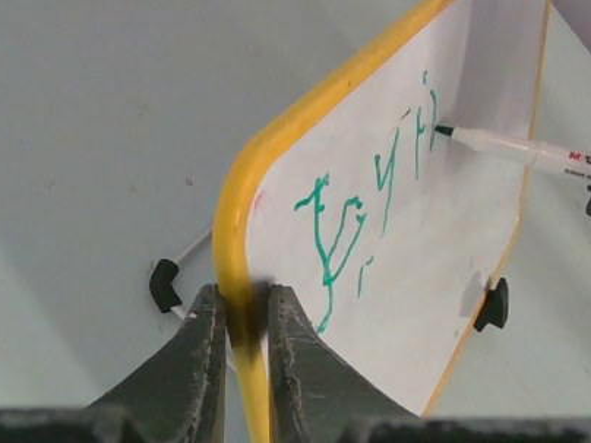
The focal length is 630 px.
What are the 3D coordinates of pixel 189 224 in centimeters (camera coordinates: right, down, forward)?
(-5.6, 0.2, 33.0)

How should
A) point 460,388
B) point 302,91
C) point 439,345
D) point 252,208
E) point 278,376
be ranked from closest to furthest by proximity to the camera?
point 278,376 < point 252,208 < point 439,345 < point 460,388 < point 302,91

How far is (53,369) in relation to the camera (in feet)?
0.848

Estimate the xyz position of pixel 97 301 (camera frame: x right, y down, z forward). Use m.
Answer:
(-0.091, 0.037, 0.282)

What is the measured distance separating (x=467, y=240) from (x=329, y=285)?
5.83 inches

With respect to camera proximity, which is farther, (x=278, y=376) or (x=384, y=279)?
(x=384, y=279)

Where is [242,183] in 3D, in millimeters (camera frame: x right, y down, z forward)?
(-11, -8, 130)

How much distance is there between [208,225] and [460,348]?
0.157 metres

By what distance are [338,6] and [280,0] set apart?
59 mm

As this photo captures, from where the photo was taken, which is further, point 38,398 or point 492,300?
point 492,300

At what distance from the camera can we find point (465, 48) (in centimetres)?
24.1

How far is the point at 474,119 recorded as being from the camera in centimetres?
27.2

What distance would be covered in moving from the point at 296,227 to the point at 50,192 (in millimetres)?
186

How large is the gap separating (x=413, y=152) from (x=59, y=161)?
0.182 metres

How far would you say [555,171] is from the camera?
219 millimetres

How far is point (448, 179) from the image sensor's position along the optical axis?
10.19 inches

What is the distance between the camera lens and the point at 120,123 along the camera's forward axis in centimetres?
33.8

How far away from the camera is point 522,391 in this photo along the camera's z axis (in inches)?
15.95

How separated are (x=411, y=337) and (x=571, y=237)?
1.040 feet

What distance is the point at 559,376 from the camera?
43.1 cm

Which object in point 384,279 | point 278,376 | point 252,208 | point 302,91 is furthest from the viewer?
point 302,91

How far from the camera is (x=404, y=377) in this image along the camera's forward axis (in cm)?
26.6

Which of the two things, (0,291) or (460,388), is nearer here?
(0,291)
